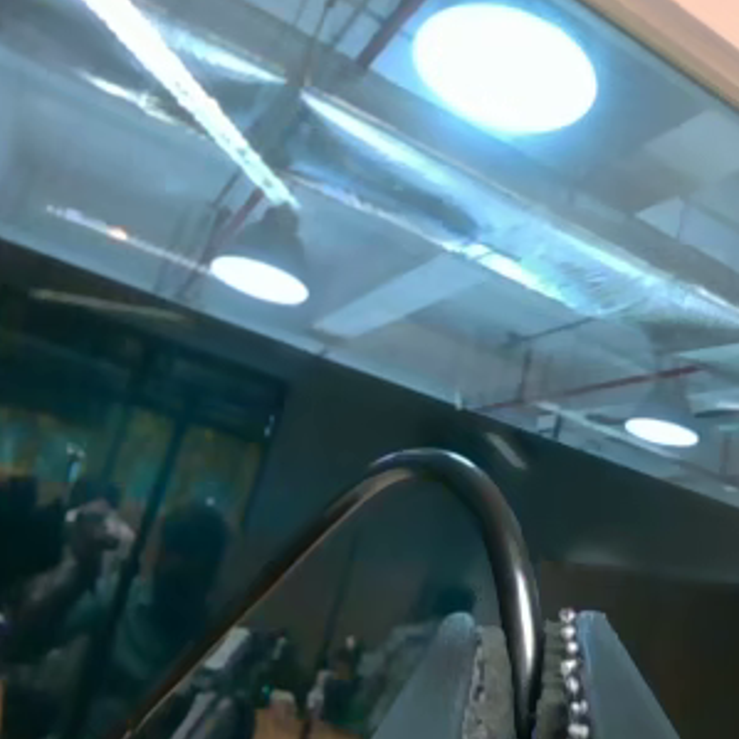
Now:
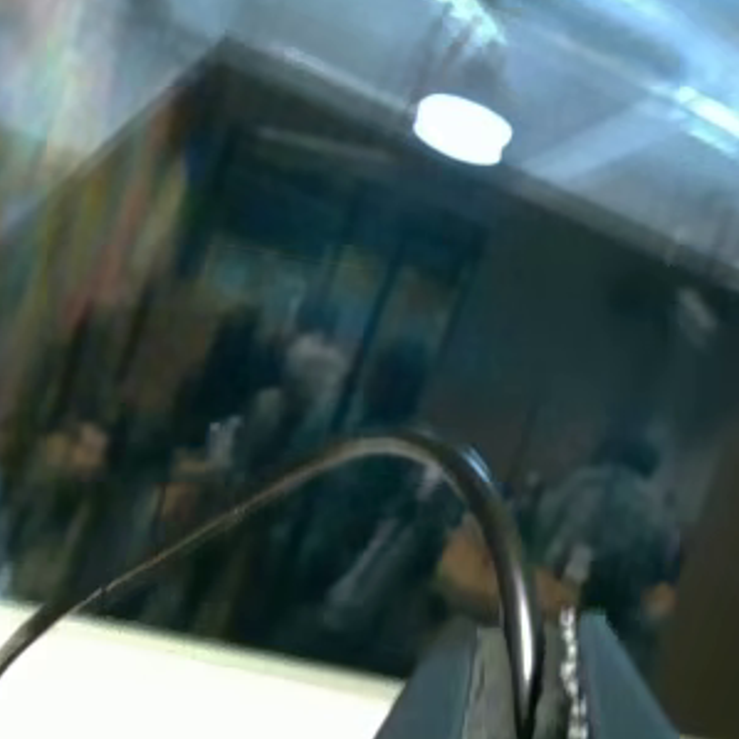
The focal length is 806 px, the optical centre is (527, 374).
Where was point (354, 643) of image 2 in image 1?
out of view
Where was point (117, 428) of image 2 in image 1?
out of view
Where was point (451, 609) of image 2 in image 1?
out of view
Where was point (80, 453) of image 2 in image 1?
out of view
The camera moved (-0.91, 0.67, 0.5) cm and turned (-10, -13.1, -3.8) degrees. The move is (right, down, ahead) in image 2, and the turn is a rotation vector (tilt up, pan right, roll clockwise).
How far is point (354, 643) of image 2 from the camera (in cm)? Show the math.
Same point in image 1: out of view, so can't triangulate
Depth by eye ≈ 72.6 cm
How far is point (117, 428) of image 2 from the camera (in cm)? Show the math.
Same point in image 1: out of view, so can't triangulate
Depth by eye ≈ 69.7 cm
